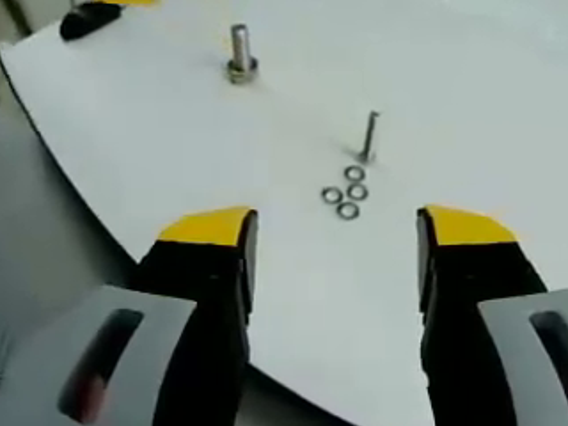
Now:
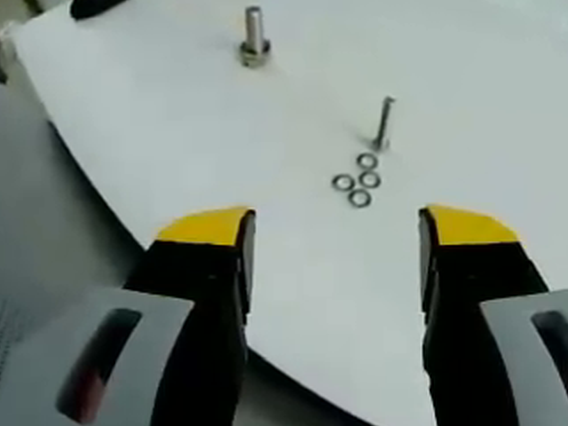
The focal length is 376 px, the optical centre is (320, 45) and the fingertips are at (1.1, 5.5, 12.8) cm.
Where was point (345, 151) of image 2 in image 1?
[332, 165]
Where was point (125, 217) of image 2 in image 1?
[116, 232]
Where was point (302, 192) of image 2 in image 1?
[291, 205]
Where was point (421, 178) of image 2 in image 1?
[410, 187]
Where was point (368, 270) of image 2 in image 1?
[359, 280]
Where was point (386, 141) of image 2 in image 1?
[372, 153]
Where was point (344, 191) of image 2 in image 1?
[332, 204]
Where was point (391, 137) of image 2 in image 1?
[377, 149]
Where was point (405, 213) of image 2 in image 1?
[394, 224]
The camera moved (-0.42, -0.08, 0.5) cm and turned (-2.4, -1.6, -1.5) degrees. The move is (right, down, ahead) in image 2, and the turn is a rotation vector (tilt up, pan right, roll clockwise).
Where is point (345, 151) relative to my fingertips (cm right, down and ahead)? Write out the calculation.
In image 1: (332, 165)
Lens distortion: small
With the camera's turn undone = (332, 165) rotated by (2.4, 1.6, 1.5) degrees = (339, 148)
Disparity in x = 339 - 345 = -6 px, too small to triangulate
Estimated depth ≈ 32.6 cm
Right of the camera ≈ 2.2 cm
Down from the camera ≈ 9.4 cm
Offset = (right, down, depth) - fingertips = (2.2, 9.4, 32.6) - (1.1, 5.5, 12.8) = (1.1, 3.9, 19.8) cm
Is that point where the fingertips would close? no
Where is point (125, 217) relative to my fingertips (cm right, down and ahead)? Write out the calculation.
In image 1: (116, 232)
Lens distortion: too large to triangulate
Estimated depth ≈ 25.3 cm
Right of the camera ≈ -16.0 cm
Down from the camera ≈ 14.0 cm
Offset = (right, down, depth) - fingertips = (-16.0, 14.0, 25.3) - (1.1, 5.5, 12.8) = (-17.1, 8.5, 12.5) cm
Is that point where the fingertips would close? no
